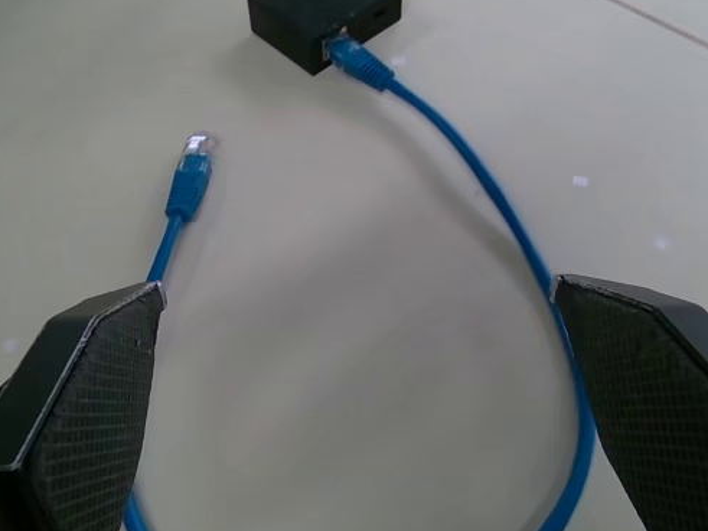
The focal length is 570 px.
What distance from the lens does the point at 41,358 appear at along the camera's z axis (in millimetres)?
67

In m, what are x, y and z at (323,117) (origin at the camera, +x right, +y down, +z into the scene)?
(-0.012, -0.058, 0.224)

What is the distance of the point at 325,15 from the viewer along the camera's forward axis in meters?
0.238

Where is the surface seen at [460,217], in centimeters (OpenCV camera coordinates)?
(3.6, -1.7, 19.9)

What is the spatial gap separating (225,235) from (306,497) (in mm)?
90

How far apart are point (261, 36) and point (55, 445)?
0.747ft

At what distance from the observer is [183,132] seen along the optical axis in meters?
0.220

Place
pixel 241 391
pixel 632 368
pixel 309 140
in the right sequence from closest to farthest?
pixel 632 368 → pixel 241 391 → pixel 309 140

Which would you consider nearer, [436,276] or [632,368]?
[632,368]

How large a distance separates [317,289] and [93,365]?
0.380 ft

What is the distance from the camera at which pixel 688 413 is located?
0.227 feet

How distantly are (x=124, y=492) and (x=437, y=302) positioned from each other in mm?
121

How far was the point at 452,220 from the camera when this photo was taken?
19.8 centimetres

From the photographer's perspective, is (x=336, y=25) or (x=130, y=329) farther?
(x=336, y=25)

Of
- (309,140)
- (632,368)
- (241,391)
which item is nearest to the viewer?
(632,368)

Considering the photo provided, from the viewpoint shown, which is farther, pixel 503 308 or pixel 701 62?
pixel 701 62

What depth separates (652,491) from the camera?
0.077m

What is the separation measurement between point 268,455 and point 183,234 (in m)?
0.083

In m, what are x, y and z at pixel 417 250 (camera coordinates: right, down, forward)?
(0.021, -0.005, 0.191)

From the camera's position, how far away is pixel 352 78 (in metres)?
0.237

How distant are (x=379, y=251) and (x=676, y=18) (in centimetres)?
17.7

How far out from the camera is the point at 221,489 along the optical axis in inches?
5.74

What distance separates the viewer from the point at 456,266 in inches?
7.40
